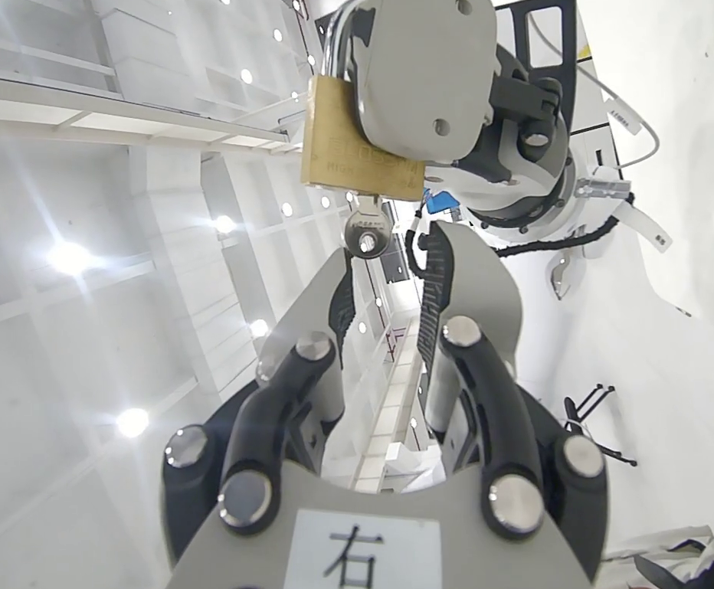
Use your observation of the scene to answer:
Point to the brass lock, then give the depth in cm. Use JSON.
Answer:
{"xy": [332, 145], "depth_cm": 12.0}

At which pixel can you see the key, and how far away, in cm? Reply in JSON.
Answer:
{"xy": [365, 236], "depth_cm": 13.5}

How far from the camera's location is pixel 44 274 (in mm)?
3001

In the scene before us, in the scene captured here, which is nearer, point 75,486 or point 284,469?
point 284,469

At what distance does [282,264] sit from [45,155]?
3207 mm

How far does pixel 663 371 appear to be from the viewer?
1.811 metres

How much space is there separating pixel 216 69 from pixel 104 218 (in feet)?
9.294

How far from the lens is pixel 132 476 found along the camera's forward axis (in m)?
3.440

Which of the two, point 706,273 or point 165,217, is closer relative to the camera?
point 706,273

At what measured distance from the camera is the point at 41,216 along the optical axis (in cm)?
301.9

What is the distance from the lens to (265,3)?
6.019 m

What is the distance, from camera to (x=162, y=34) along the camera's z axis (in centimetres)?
390.1

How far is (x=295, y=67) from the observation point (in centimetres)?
669.6

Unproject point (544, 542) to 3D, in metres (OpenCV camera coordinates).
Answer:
(0.032, 0.042, 0.063)

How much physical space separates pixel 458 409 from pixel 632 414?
2.801 m

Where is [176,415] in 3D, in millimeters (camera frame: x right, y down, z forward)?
(-1839, 1263, 3990)

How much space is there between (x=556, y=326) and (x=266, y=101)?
553.1cm

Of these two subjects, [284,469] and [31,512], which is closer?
[284,469]

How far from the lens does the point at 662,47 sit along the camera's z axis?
31.8 cm
